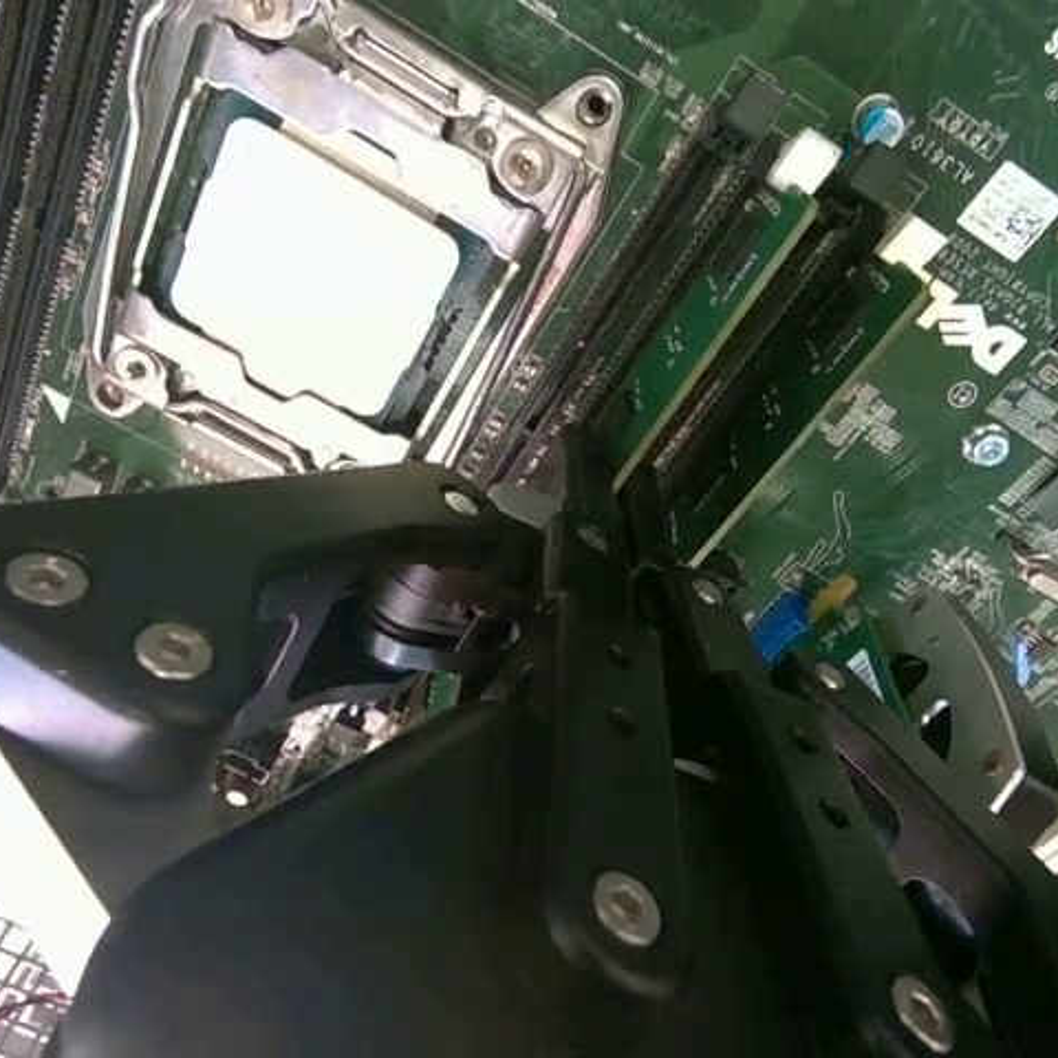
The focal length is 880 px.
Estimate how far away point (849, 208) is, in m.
0.13
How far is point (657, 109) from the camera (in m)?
0.14
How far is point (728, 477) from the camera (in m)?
0.15
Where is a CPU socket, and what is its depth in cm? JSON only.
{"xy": [349, 225], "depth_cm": 14.6}
